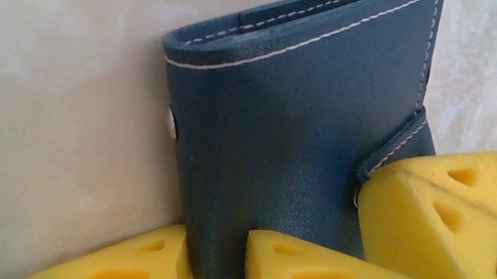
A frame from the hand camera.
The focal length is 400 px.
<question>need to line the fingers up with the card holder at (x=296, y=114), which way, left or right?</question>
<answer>right</answer>
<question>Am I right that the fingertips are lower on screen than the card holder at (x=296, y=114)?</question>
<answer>yes</answer>
